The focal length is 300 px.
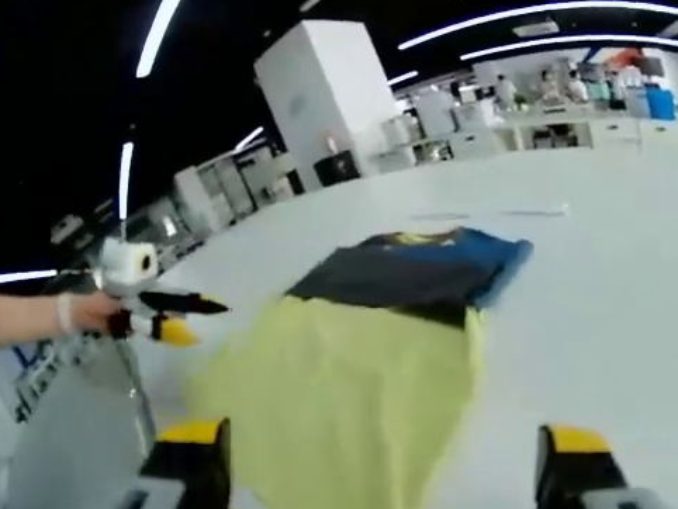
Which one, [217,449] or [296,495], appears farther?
[296,495]

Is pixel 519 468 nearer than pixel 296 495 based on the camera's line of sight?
Yes

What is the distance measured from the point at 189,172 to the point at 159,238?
154.5cm

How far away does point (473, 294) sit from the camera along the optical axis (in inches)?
10.42

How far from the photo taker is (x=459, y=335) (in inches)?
9.62

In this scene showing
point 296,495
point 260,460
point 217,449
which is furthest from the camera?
point 260,460

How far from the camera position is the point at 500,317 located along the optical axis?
24.5 centimetres

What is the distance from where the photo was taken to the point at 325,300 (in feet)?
1.355

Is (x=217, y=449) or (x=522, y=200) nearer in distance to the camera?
(x=217, y=449)

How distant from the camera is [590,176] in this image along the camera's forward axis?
1.514ft

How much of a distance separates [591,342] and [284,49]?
3585 millimetres

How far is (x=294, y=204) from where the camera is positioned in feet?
5.062

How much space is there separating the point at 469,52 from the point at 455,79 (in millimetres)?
791

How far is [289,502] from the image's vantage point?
157 mm

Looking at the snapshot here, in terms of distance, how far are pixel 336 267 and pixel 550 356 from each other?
0.364 metres

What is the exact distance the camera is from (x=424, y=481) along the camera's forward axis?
137 mm

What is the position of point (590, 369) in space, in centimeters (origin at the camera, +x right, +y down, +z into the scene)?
(18.3, 8.1, 14.7)

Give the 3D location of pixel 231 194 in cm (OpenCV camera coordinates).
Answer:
(-249.0, -140.4, 642.8)

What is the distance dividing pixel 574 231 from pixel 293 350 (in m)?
0.407

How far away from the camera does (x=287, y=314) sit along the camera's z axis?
0.420m

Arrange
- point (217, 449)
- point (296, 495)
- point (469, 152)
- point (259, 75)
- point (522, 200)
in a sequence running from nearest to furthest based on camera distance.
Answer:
point (217, 449) → point (296, 495) → point (522, 200) → point (469, 152) → point (259, 75)

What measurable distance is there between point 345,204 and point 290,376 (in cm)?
76.8

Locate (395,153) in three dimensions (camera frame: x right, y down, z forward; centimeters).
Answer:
(57.7, -108.4, 299.3)
